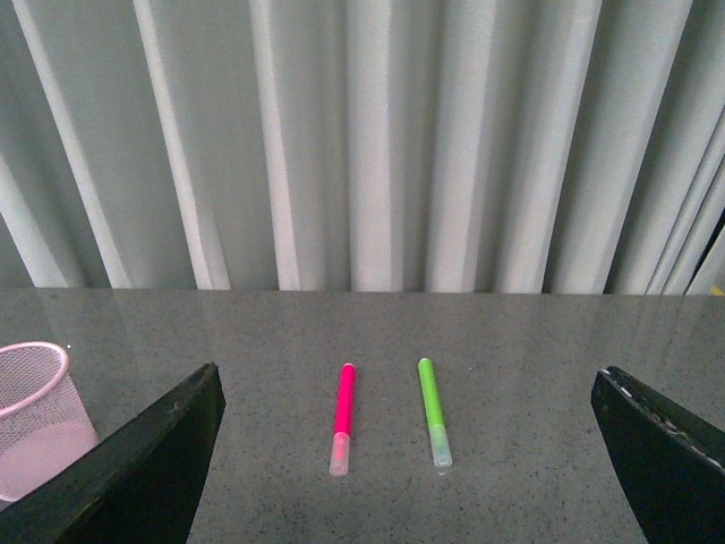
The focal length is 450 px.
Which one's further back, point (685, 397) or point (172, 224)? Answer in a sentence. Point (172, 224) is further away.
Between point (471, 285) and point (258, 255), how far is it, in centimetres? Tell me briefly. Best guess: 31.9cm.
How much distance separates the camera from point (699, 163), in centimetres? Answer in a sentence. I'd estimate 53.2cm.
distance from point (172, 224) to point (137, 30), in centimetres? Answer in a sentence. My estimate is 25.8cm.
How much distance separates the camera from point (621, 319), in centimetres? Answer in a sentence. Its depth is about 59.2cm.
